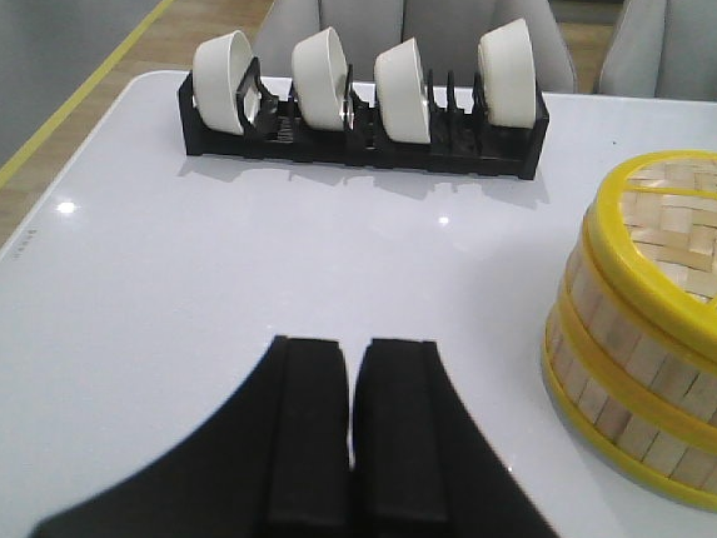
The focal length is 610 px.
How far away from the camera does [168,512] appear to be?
0.068 metres

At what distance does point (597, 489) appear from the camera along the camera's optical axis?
0.422 meters

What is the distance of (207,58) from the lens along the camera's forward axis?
26.03 inches

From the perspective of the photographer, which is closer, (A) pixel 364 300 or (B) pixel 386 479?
(B) pixel 386 479

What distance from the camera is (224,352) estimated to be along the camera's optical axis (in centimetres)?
49.6

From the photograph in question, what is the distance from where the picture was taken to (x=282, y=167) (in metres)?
0.701

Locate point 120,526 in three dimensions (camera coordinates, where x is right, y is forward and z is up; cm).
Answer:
(-2.5, 6.5, -2.7)

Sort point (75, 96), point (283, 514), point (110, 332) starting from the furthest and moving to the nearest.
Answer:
point (75, 96)
point (110, 332)
point (283, 514)

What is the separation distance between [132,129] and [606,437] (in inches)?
24.32

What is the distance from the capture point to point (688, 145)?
0.778m

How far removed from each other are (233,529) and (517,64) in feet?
2.099

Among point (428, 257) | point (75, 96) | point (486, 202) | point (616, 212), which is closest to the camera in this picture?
point (616, 212)

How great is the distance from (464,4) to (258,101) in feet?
1.309

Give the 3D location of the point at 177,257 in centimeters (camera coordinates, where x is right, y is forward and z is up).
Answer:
(-17.1, 57.9, 1.1)

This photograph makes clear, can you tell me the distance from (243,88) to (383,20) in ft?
1.189

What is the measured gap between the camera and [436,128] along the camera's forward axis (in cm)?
73.1

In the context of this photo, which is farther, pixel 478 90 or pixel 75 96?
pixel 75 96

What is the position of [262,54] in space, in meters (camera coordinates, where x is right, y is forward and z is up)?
(-0.141, 0.889, 0.314)

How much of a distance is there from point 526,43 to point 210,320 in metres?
0.423

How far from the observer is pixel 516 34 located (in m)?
0.641

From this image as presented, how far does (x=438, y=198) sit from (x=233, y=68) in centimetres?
26.8

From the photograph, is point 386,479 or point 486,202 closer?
point 386,479

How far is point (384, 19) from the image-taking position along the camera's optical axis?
96.2 centimetres
